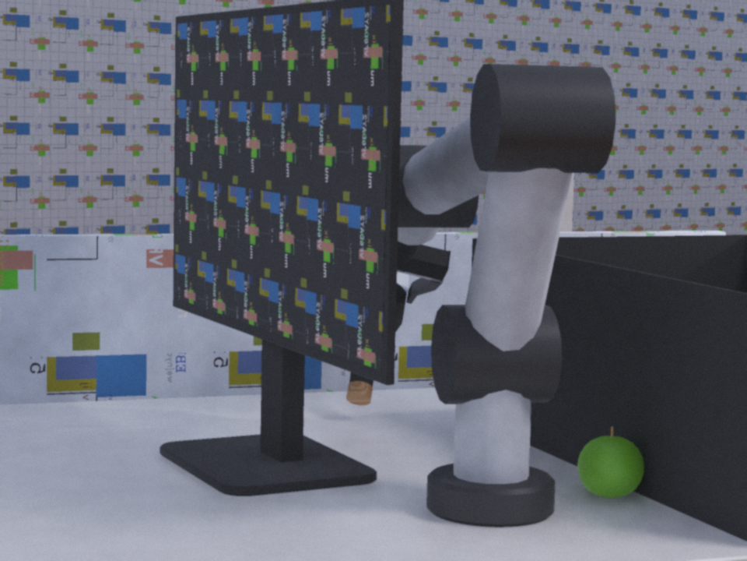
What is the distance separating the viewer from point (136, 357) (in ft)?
6.563

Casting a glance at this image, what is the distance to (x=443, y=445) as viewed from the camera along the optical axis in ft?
5.846

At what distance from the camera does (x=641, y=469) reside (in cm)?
154.8

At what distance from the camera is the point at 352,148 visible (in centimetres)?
144.2

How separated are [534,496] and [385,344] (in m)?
0.203

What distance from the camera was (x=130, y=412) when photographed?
1924mm

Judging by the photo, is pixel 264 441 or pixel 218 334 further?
pixel 218 334

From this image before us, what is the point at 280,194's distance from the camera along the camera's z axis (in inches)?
62.62

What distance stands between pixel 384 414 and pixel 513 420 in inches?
19.74

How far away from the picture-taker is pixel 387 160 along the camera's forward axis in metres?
1.383

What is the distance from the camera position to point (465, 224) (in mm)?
1756

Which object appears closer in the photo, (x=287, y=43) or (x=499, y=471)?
(x=499, y=471)

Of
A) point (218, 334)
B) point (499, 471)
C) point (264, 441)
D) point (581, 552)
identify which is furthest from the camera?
point (218, 334)

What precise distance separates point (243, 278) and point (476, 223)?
384.9 cm

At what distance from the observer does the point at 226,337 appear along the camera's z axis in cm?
203.5

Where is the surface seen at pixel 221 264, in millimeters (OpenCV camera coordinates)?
(-167, -17, 1740)

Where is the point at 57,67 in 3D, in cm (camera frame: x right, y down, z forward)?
(-90.3, -60.7, 452.8)

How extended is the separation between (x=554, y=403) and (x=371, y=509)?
1.055 ft

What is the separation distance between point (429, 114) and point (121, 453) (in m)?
3.726

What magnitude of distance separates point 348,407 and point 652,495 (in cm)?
52.7

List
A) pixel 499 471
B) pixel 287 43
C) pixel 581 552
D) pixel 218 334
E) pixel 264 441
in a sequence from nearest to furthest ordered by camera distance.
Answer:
pixel 581 552 < pixel 499 471 < pixel 287 43 < pixel 264 441 < pixel 218 334

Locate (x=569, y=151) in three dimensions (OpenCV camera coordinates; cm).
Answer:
(16.4, -10.7, 132.1)

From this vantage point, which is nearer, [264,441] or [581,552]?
[581,552]
